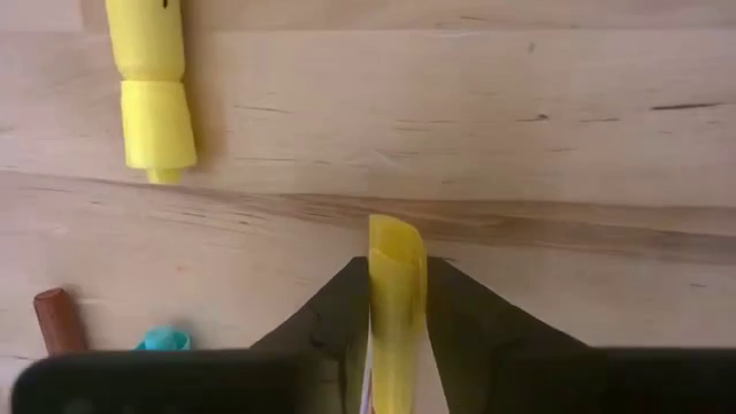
gripper pushed 2 centimetres where it points... still short of the yellow marker at pixel [144, 18]? Return a boolean.
False
Compute the x-y correction (tool frame, no approach) needed to point the gripper at the yellow marker at pixel [144, 18].
Lining the jaws up with the yellow marker at pixel [144, 18] requires a translation of 6.6 centimetres to the left and 6.8 centimetres up.
